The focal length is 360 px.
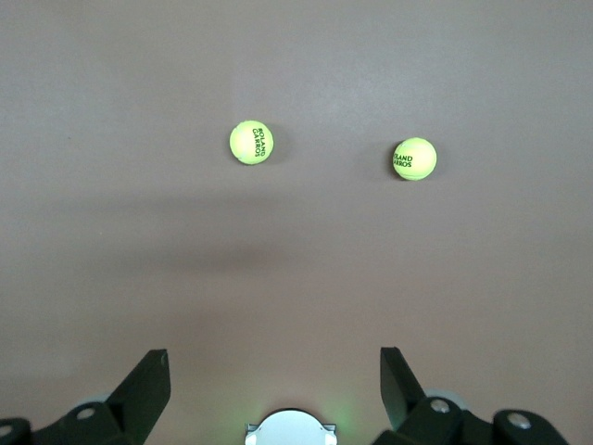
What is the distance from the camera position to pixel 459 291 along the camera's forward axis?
669 mm

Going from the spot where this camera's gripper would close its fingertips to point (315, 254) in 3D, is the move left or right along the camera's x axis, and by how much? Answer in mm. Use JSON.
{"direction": "right", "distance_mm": 41}

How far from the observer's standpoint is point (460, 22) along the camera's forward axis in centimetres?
56.2

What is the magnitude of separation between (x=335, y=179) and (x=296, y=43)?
0.23 m

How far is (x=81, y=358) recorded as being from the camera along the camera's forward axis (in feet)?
2.32

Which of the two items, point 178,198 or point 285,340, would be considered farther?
point 285,340

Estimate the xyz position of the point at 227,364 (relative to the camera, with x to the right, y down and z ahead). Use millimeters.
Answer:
(-141, 279, 709)

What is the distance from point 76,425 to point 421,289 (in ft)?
2.11

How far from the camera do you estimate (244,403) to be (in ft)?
2.39

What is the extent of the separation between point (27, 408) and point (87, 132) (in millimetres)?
587

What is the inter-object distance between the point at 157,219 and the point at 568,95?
0.73 meters

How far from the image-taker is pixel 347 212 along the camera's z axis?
0.64m

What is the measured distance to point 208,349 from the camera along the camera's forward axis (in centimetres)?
70.1

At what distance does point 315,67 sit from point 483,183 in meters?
0.35

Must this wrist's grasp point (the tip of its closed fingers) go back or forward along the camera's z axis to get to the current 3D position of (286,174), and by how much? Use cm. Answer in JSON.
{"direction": "forward", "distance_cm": 45.7}

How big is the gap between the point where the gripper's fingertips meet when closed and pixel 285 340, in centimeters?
55.7

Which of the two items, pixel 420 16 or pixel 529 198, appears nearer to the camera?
pixel 420 16

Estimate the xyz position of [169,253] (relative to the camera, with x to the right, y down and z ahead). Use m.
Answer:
(-0.237, 0.054, 0.654)

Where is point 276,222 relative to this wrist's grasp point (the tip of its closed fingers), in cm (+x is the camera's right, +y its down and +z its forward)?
(-2.9, -6.3, 47.6)

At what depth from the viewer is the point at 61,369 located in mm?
713

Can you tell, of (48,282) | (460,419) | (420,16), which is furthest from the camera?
(48,282)

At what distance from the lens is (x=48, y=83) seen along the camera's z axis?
584 millimetres

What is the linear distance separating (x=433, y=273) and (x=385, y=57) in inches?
15.18

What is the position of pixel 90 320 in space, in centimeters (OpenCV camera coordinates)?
(-40.3, 18.6, 68.7)

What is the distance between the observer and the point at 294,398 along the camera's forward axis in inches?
28.56

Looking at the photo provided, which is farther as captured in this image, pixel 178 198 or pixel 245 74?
pixel 178 198

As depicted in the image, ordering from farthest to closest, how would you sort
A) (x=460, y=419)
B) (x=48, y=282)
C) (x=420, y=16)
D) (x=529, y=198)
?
(x=48, y=282) → (x=529, y=198) → (x=420, y=16) → (x=460, y=419)
